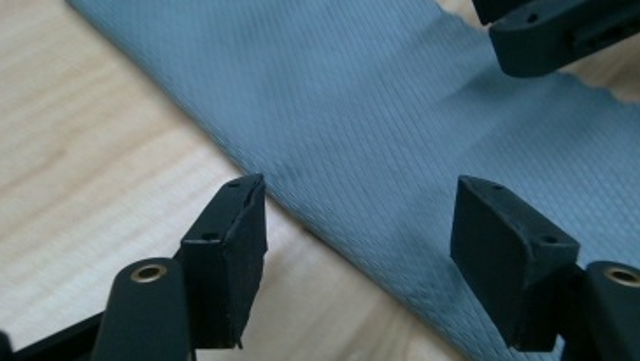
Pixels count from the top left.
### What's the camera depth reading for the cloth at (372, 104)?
143 millimeters

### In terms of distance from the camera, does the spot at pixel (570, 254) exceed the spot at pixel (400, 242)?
no

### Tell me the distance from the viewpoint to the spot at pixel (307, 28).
165 millimeters

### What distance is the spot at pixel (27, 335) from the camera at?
103 millimeters

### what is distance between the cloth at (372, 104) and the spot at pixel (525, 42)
54 millimeters

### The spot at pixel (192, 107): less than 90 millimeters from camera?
no

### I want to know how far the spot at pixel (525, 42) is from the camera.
108 millimeters

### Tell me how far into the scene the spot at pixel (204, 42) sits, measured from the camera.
156 millimeters

